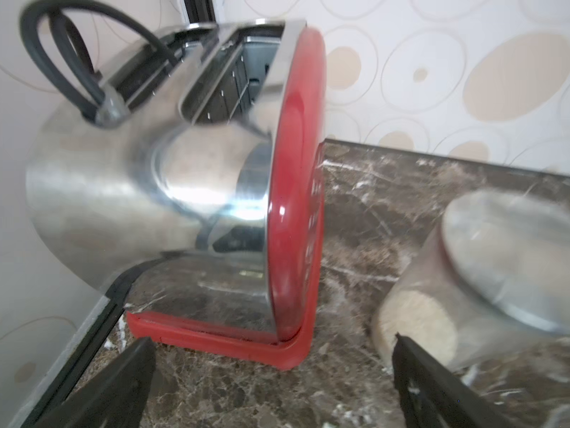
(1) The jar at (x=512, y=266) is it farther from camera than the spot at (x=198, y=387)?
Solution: No.
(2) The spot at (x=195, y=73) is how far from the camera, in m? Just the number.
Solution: 0.147
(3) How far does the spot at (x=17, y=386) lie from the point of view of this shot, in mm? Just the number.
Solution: 228
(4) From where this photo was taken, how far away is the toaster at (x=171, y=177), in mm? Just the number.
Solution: 109
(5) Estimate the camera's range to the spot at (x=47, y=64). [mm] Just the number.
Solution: 105
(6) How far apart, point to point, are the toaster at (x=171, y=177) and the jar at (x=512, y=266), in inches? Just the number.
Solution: 6.3
